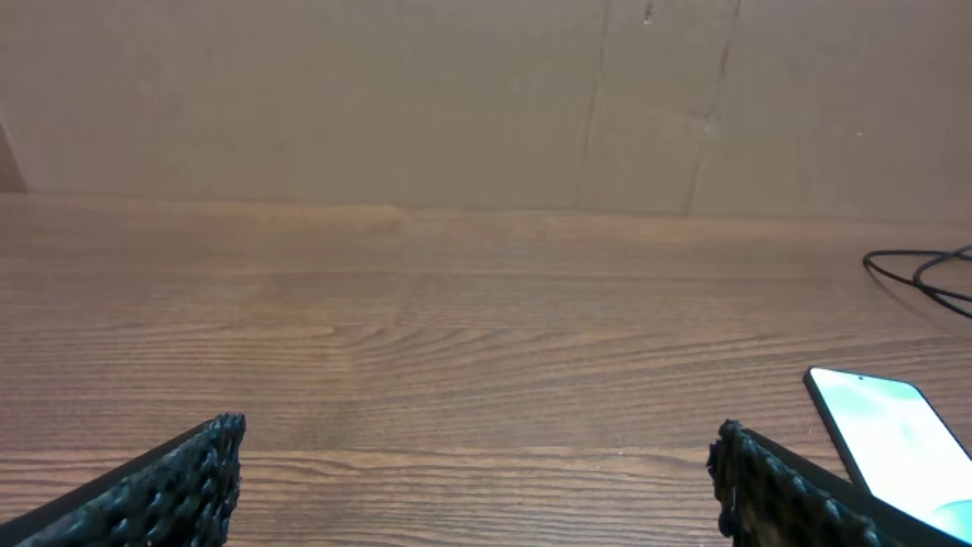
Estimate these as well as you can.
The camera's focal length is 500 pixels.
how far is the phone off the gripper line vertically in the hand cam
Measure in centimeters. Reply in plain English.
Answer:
Jog 16.2 centimeters down.
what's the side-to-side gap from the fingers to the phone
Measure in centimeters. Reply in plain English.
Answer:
Roughly 25.9 centimeters to the right for the phone.
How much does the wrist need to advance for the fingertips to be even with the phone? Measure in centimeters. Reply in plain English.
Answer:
15.4 centimeters ahead.
